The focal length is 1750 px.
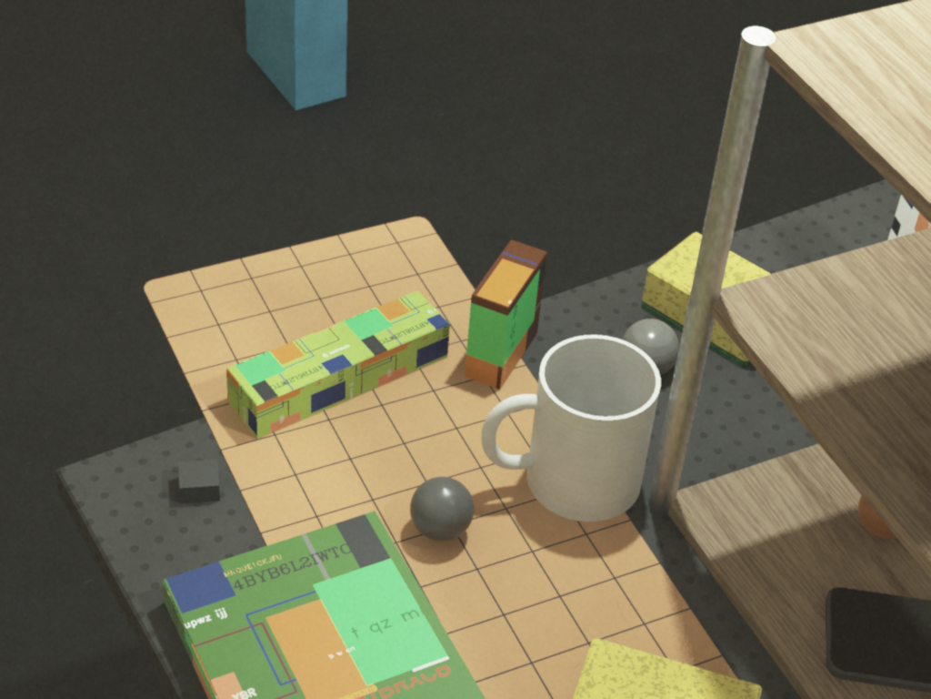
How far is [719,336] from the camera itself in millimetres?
1307

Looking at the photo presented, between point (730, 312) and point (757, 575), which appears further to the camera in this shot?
point (757, 575)

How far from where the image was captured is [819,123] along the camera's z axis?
2703mm

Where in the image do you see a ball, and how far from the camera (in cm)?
[655, 342], 126.6 cm

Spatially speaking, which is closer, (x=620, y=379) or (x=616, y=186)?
(x=620, y=379)

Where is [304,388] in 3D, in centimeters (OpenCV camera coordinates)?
(-11.3, 2.7, 122.0)

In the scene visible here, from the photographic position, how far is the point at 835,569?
115.9 cm

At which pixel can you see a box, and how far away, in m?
[505,314], 1.225 m

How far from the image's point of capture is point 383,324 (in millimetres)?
1267

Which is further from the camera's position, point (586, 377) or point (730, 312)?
point (586, 377)

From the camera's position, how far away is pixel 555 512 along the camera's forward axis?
46.88 inches

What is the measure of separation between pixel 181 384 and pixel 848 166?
1.073 metres

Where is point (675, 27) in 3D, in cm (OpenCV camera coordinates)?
(34.6, -52.8, 287.4)

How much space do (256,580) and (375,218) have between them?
140.1 cm

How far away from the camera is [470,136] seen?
262.3cm

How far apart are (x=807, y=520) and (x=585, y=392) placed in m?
0.174

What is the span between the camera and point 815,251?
1.414 metres

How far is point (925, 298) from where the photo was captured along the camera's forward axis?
42.50 inches

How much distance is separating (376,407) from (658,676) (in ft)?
1.003
